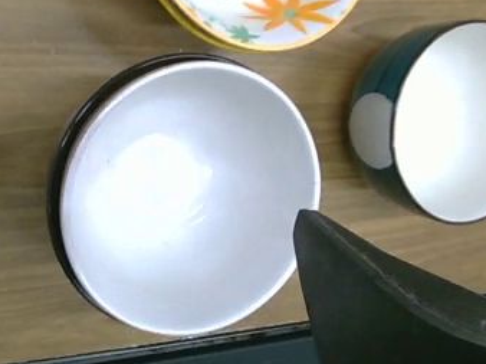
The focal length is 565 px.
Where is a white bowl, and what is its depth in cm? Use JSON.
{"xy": [186, 194], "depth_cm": 28.6}
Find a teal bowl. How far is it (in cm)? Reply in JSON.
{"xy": [452, 123], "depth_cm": 34.1}
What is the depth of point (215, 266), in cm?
26.7
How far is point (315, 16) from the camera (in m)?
0.264
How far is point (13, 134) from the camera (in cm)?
27.9
